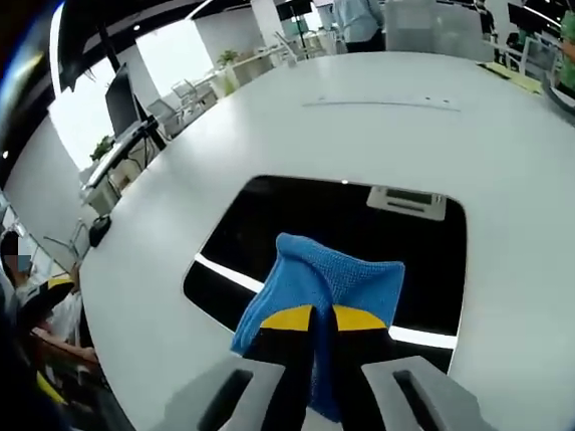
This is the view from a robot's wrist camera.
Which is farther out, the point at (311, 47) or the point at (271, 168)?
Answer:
The point at (311, 47).
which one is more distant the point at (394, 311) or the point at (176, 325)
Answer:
The point at (176, 325).
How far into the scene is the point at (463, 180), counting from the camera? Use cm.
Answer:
15.1cm.
